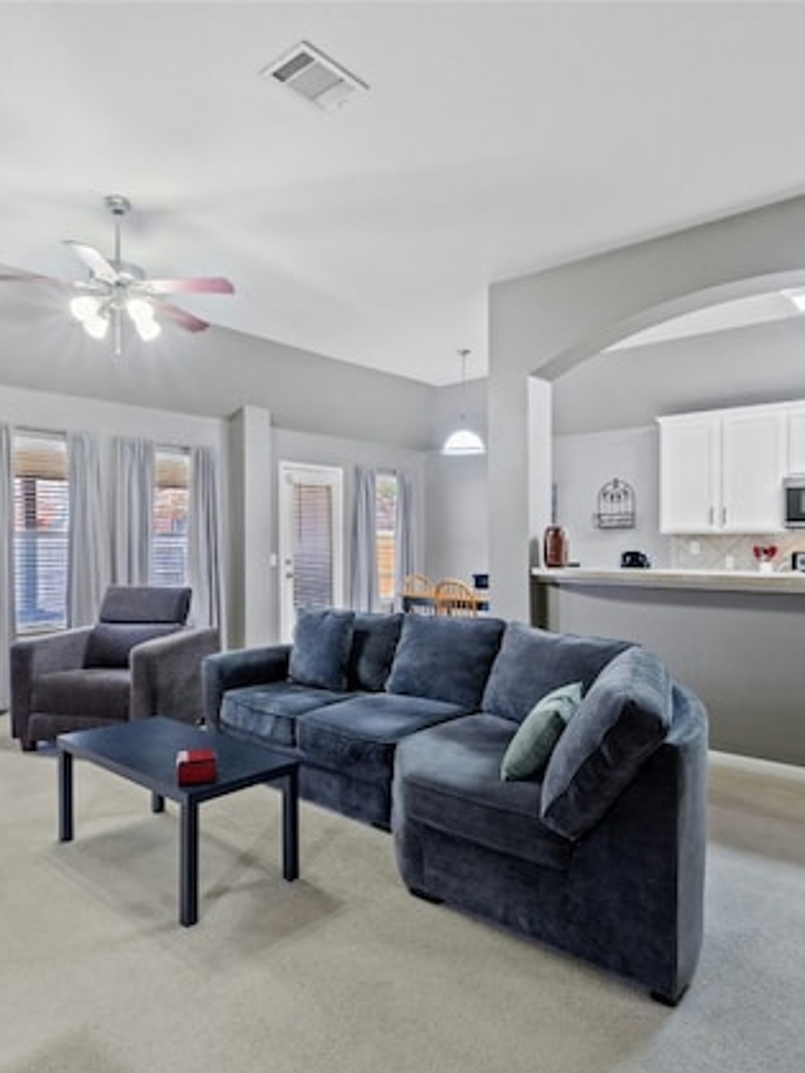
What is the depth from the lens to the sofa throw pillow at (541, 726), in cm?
242.0
